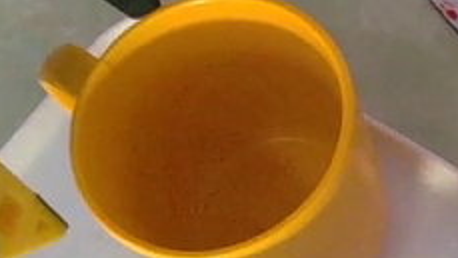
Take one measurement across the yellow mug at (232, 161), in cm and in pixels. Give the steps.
Real size ≈ 7.7 cm
Opposite edges: (92, 210), (363, 117)
Size in pixels = √((363 − 92)² + (210 − 117)²) = 287 px
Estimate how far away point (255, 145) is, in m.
0.306
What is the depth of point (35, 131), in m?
0.329
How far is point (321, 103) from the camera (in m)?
0.267
